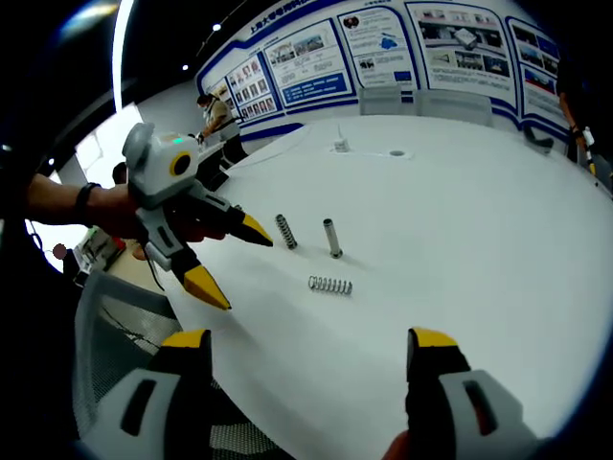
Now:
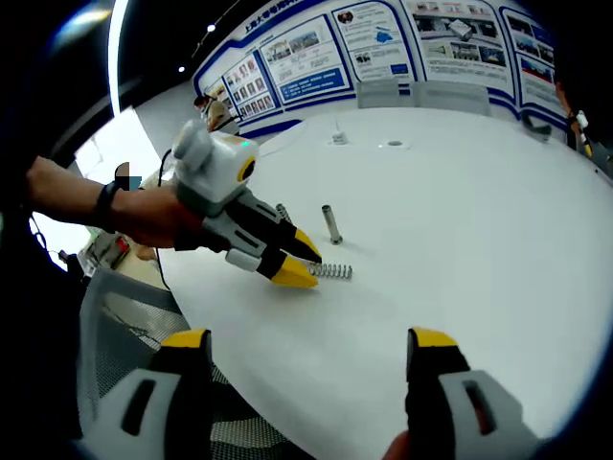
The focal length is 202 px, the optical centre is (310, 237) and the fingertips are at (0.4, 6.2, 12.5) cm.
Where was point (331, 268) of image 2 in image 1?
[331, 283]
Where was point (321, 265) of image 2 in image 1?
[321, 279]
